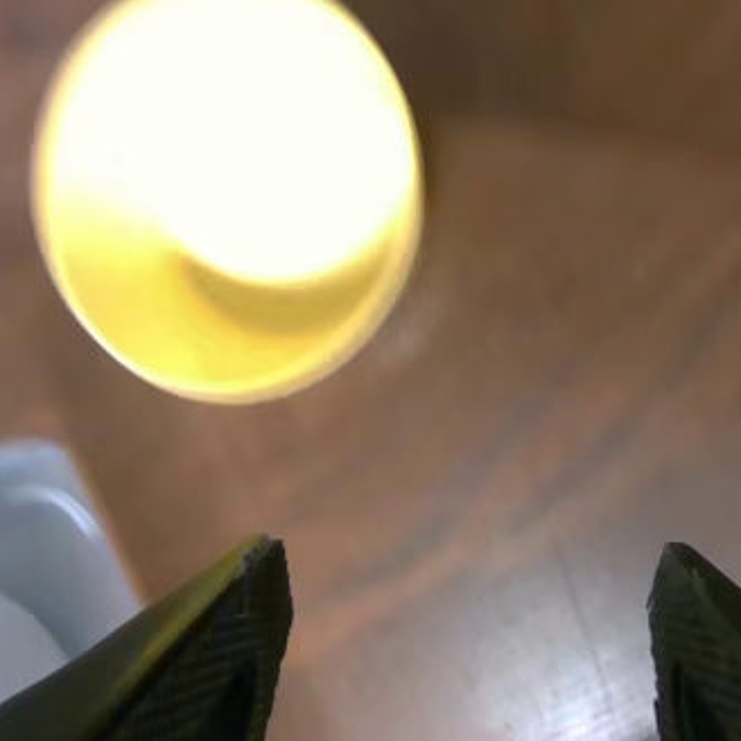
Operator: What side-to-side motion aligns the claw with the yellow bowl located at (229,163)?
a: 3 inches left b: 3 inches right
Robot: a
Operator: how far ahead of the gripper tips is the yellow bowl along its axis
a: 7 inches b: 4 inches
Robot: a
